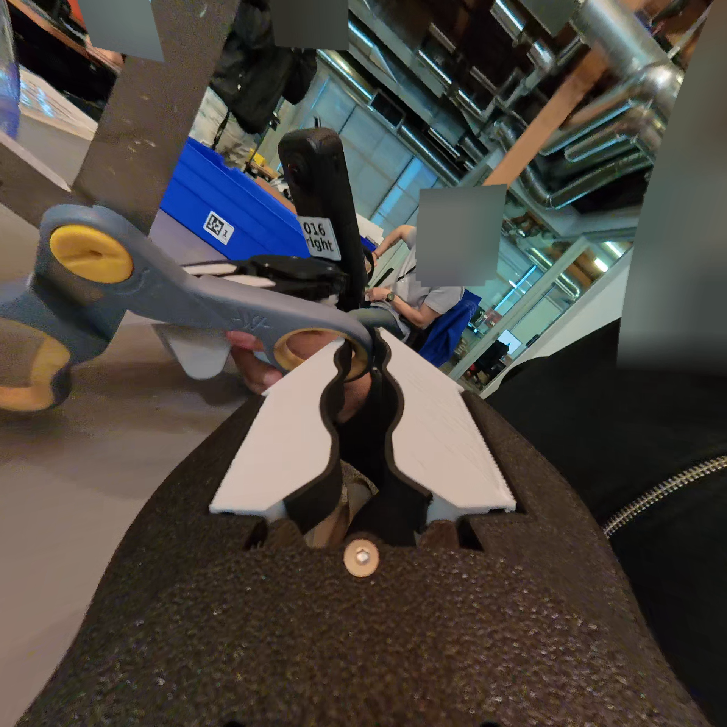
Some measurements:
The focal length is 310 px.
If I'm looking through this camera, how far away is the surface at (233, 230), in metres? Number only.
0.461
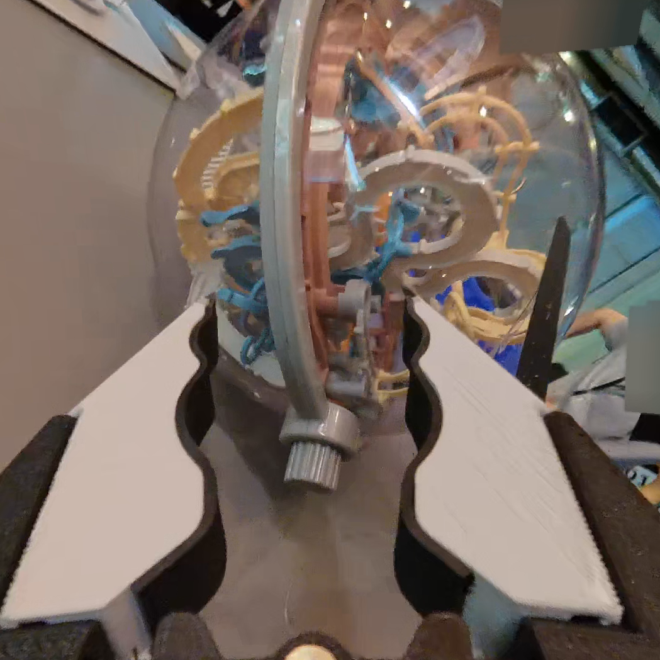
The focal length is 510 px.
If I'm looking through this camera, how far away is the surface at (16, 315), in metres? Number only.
0.175
